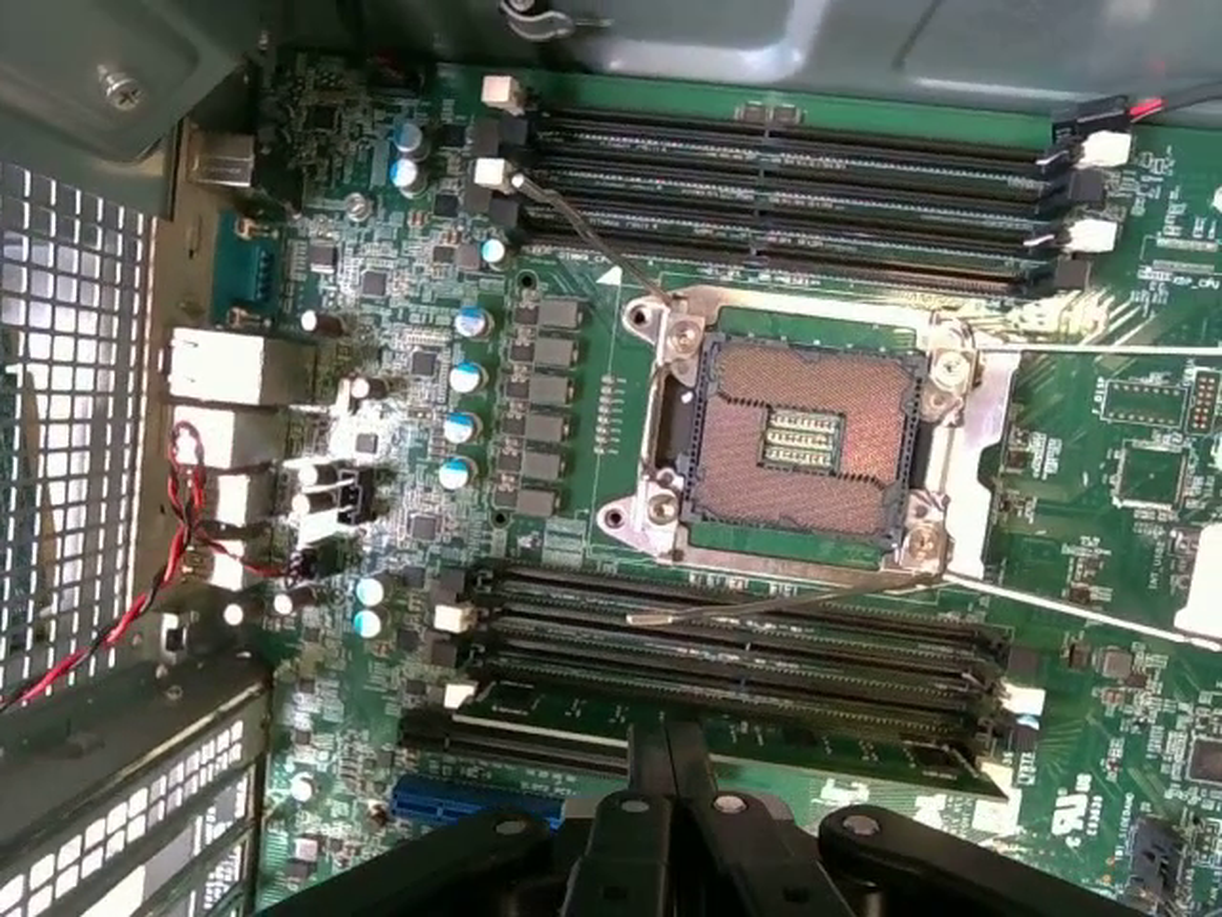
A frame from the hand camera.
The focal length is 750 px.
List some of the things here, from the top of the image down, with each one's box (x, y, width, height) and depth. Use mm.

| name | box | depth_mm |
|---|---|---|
| green computer motherboard | [212, 55, 1010, 858] | 210 |
| red and black wire | [1128, 82, 94, 40] | 179 |
| red and black wire | [0, 422, 281, 291] | 200 |

